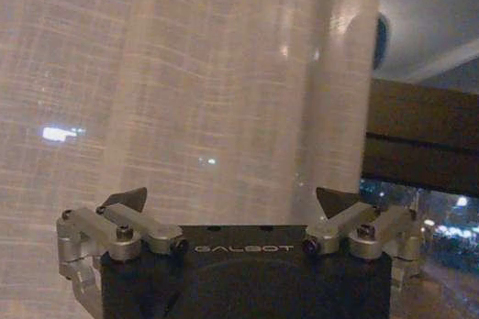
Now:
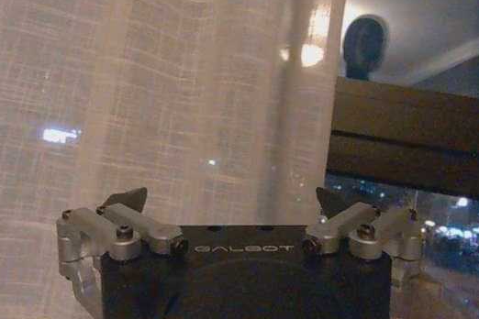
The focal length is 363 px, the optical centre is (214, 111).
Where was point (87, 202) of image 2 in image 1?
hidden
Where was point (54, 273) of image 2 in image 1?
hidden
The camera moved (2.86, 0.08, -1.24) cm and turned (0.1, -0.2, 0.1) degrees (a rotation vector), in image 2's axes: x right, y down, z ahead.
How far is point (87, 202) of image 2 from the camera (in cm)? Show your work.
In image 1: hidden, so can't triangulate
Depth ≈ 33.0 cm
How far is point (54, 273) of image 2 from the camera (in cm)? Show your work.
In image 1: hidden, so can't triangulate
Depth ≈ 34.6 cm
